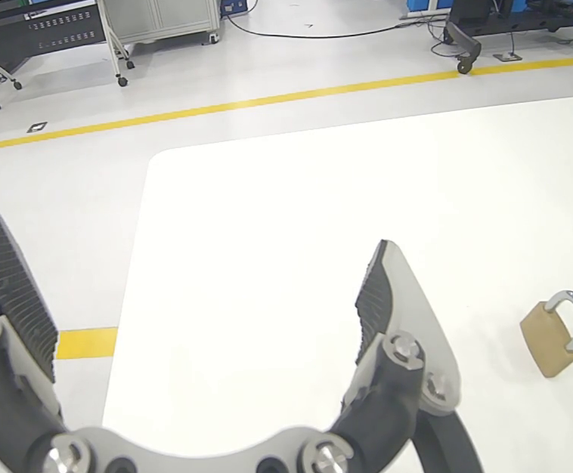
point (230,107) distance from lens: 204.3 centimeters.
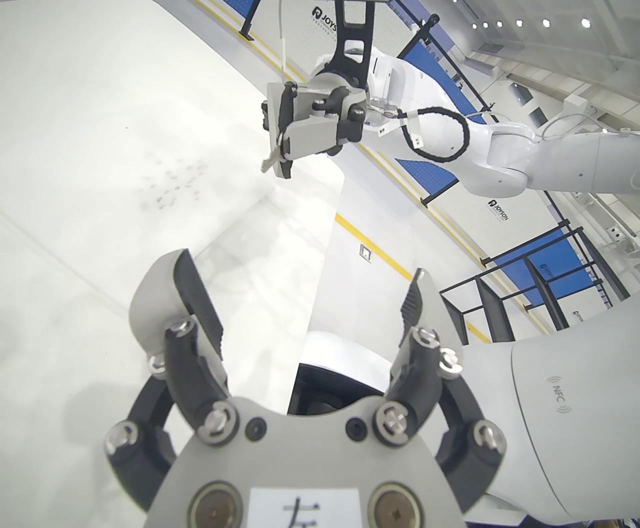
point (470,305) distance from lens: 261.9 centimeters.
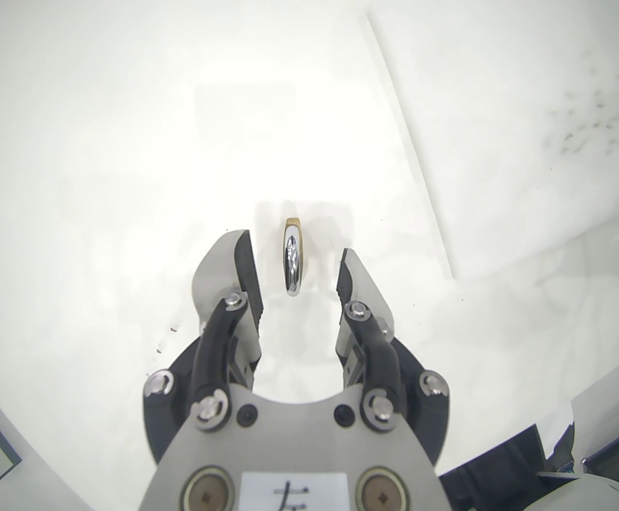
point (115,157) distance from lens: 15.5 centimeters.
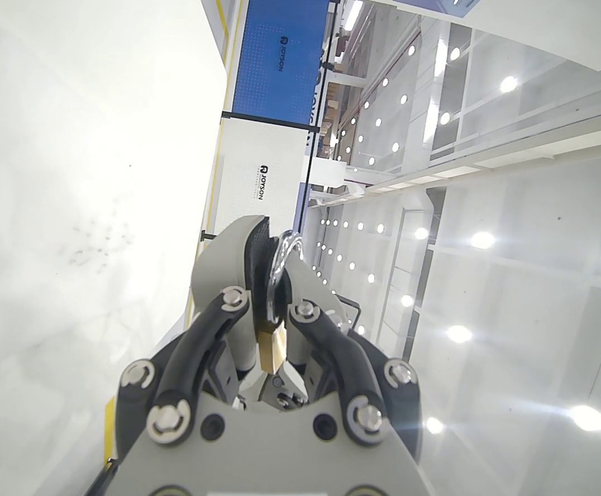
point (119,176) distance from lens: 25.9 centimeters.
